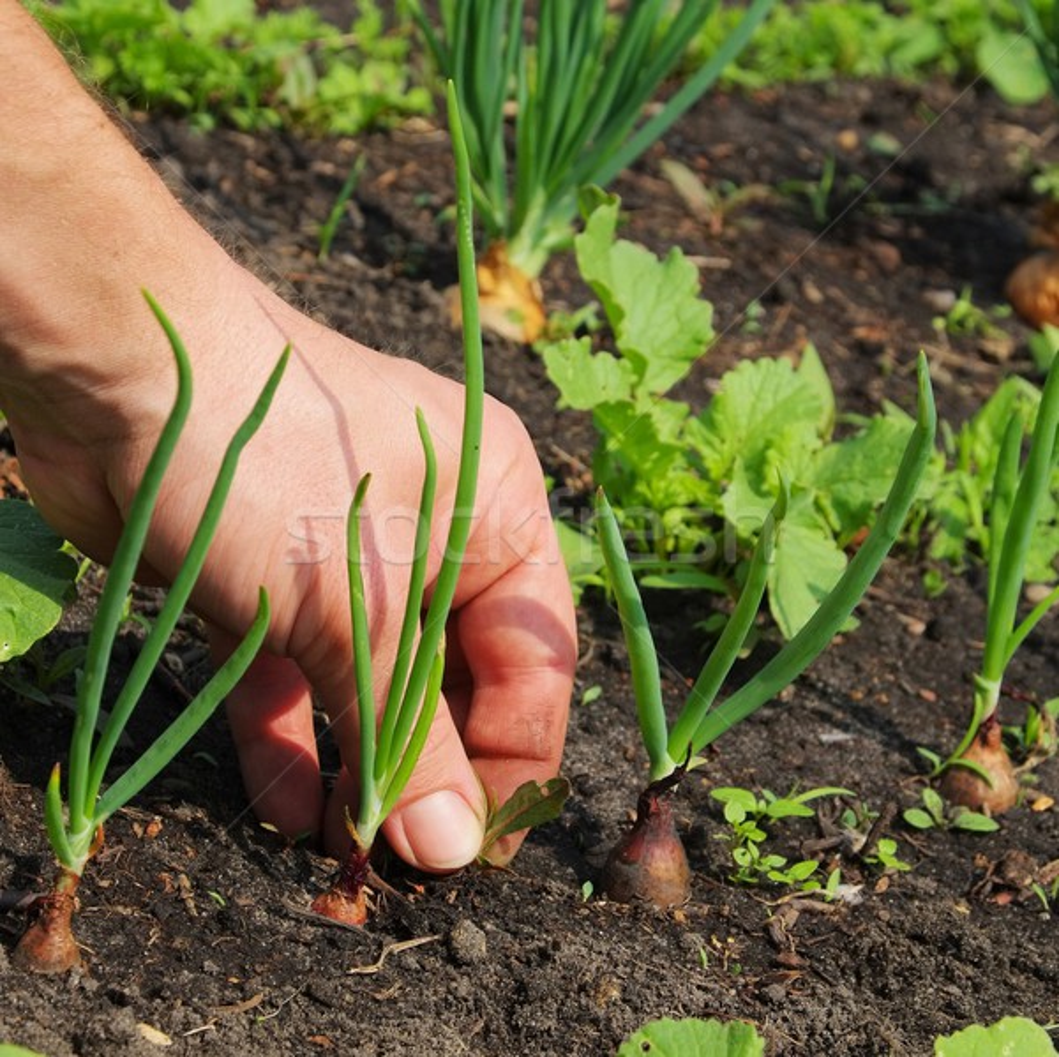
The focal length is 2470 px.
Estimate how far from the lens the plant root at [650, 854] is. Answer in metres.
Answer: The camera is separated from the plant root at [650, 854] by 0.496 m.
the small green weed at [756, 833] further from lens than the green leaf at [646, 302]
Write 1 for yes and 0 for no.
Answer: 0
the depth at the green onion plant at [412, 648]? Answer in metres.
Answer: The distance between the lens and the green onion plant at [412, 648] is 0.452 m.
